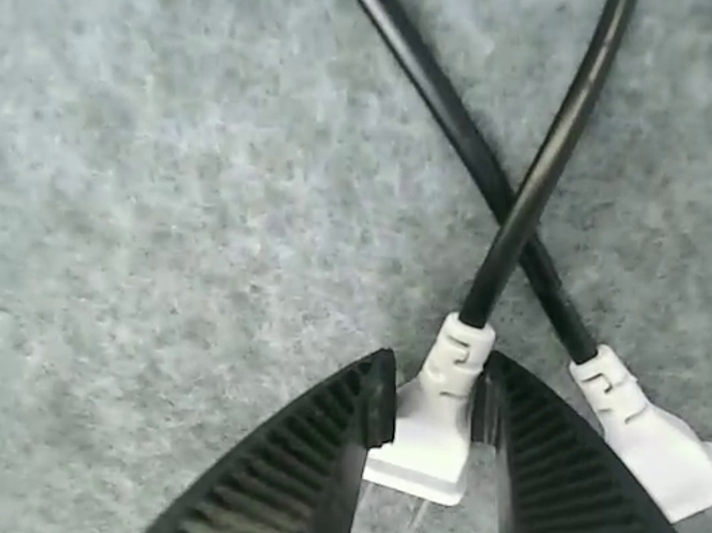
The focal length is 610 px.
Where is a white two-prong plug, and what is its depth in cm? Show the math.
Position in the image: (434, 423)
Edge pixels: (409, 492), (469, 326)
Apparent size = √((469 - 409)² + (492 - 326)²) = 177 px
Actual size ≈ 3.8 cm
Distance from the camera = focal length · actual size / apparent size = 610 · 3.8 / 177 = 13.1 cm
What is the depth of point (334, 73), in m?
0.114
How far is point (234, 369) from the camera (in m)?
0.132
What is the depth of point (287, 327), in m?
0.128
